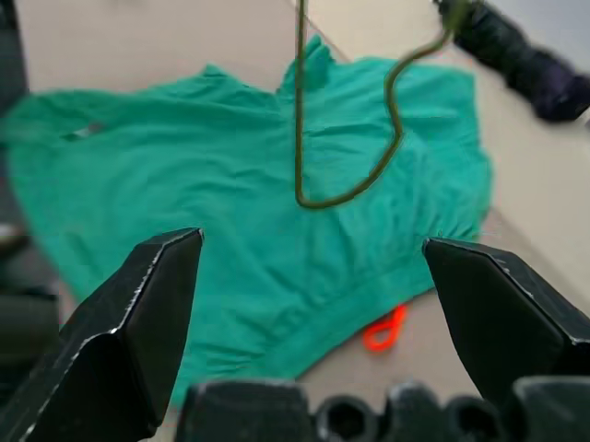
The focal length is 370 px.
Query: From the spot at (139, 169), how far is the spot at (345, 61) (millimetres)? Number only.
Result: 304
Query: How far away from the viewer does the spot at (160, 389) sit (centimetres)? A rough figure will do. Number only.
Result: 7
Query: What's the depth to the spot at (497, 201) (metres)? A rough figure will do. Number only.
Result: 0.34
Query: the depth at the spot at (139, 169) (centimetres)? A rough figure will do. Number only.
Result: 33
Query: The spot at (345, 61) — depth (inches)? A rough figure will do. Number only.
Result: 19
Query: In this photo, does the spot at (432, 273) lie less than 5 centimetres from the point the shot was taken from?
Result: No
